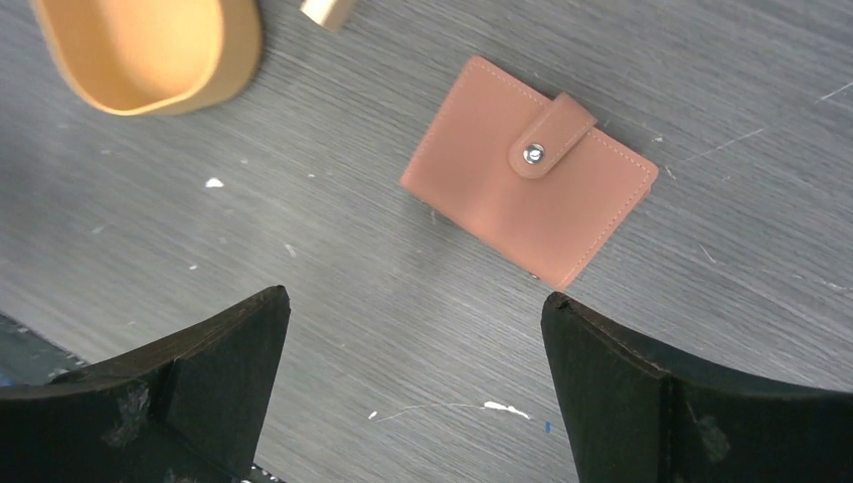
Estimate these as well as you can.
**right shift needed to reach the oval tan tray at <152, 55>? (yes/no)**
no

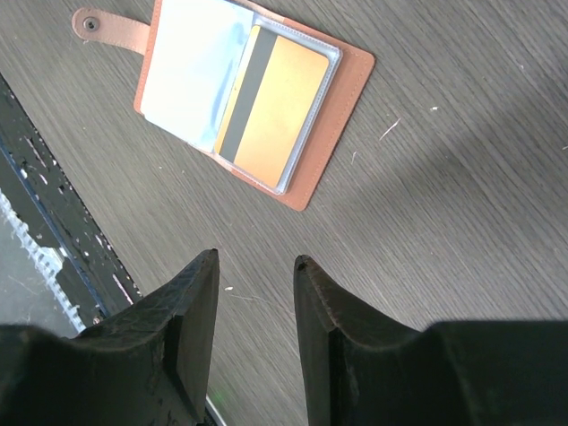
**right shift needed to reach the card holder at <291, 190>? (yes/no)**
yes

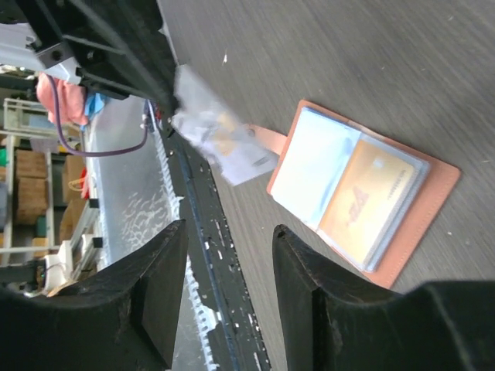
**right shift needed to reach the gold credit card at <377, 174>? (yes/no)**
yes

